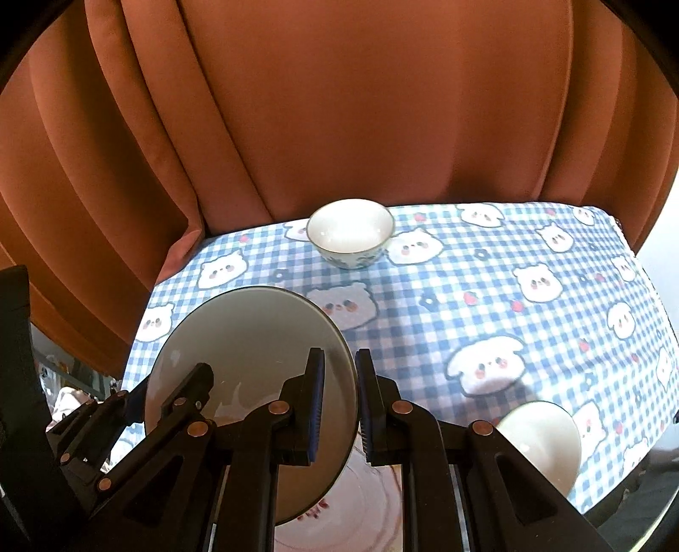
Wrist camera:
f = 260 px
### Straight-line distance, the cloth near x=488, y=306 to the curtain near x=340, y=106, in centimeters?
35.9

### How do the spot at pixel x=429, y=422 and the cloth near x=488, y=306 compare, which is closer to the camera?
spot at pixel x=429, y=422

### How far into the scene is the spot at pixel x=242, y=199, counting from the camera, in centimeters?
42.7

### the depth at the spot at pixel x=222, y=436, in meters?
0.067

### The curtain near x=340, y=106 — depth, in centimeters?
31.3

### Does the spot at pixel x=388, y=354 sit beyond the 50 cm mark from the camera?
no

